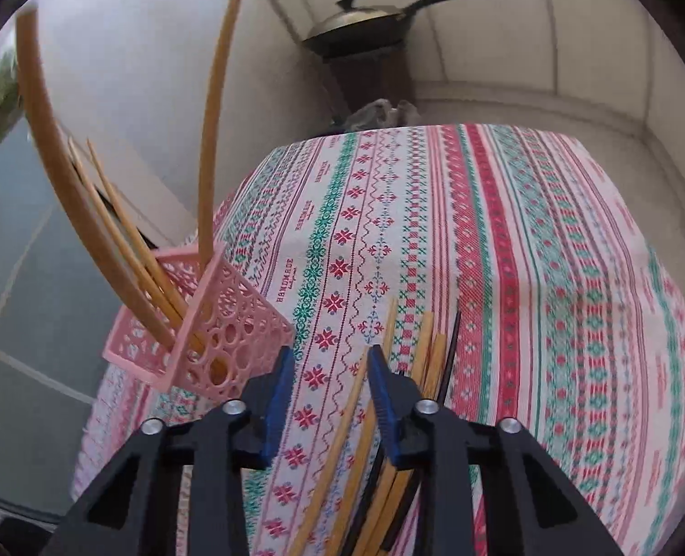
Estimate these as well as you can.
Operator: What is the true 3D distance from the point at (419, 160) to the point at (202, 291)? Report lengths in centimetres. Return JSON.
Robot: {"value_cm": 23.9}
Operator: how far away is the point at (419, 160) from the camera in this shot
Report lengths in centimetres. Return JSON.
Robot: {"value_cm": 26.2}
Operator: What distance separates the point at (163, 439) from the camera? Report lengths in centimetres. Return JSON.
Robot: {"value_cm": 6.1}
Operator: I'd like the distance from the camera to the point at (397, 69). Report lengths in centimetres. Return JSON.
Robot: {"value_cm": 60.9}
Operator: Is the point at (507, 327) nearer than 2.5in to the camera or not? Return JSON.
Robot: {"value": false}
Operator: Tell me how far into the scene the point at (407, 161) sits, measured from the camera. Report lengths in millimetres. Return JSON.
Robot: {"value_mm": 266}
